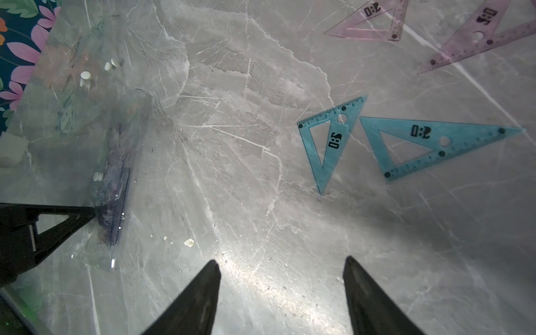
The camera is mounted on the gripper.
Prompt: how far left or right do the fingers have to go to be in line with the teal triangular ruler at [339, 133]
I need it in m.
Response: Something like 0.065 metres to the right.

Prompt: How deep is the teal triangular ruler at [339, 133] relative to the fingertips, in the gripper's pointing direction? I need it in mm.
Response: That'd be 129 millimetres.

